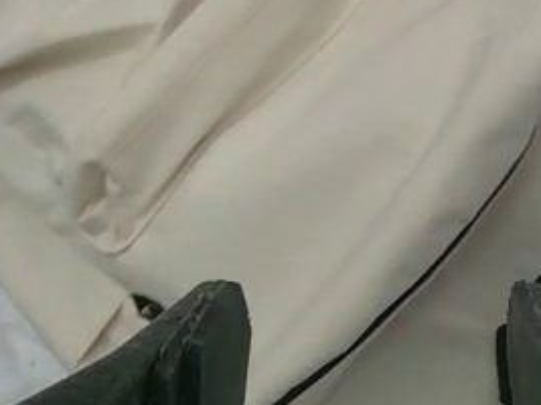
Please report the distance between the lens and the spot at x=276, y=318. 36.8 centimeters
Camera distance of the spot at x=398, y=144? 33.5 centimeters
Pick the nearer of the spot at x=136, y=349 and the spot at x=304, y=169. The spot at x=136, y=349
